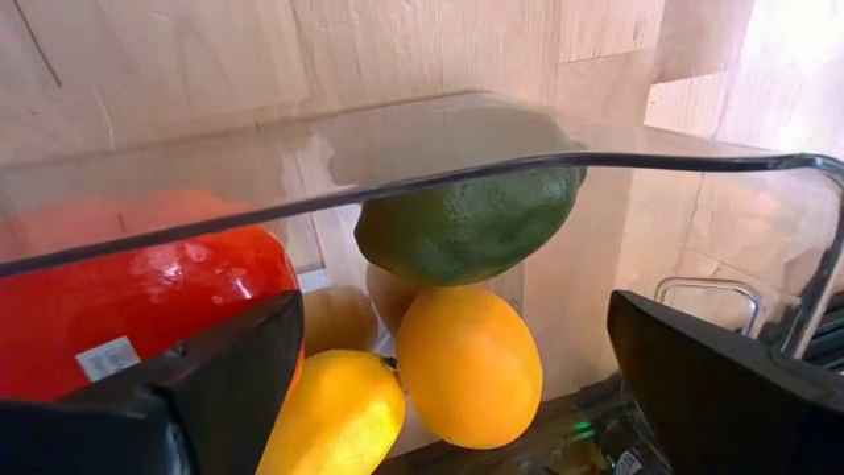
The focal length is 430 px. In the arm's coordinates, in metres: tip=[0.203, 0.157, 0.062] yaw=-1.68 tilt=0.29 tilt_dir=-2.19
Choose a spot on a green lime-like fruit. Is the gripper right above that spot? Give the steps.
Green lime-like fruit: pixel (468, 218)
Spot straight below the gripper: (439, 270)
Offset right in the picture ≈ 0.007 m
Offset up in the picture ≈ 0.018 m
Picture right, in the arm's axes = (cos(yaw), sin(yaw)) = (cos(-1.68), sin(-1.68)) = (-0.109, -0.994)
Picture up, in the arm's axes = (-sin(yaw), cos(yaw)) = (0.994, -0.109)
Move = offset right · picture right + offset up · picture up = 0.007 · (-0.109, -0.994) + 0.018 · (0.994, -0.109) = (0.017, -0.009) m
Goal = tip + move = (0.203, 0.157) + (0.017, -0.009) = (0.220, 0.148) m
Distance to move = √(0.017² + (-0.009)²) = 0.019 m
Lined up (within 0.02 m)? 0.019 < 0.02, so yes
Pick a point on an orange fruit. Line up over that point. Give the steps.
Orange fruit: pixel (468, 363)
Spot straight below the gripper: (439, 270)
Offset right in the picture ≈ 0.013 m
Offset up in the picture ≈ -0.044 m
Picture right, in the arm's axes = (cos(yaw), sin(yaw)) = (cos(-1.68), sin(-1.68)) = (-0.109, -0.994)
Picture up, in the arm's axes = (-sin(yaw), cos(yaw)) = (0.994, -0.109)
Move = offset right · picture right + offset up · picture up = 0.013 · (-0.109, -0.994) + (-0.044) · (0.994, -0.109) = (-0.045, -0.008) m
Goal = tip + move = (0.203, 0.157) + (-0.045, -0.008) = (0.158, 0.149) m
Distance to move = √((-0.045)² + (-0.008)²) = 0.046 m
Lined up already (within 0.02 m)? 0.046 ≥ 0.02, so no
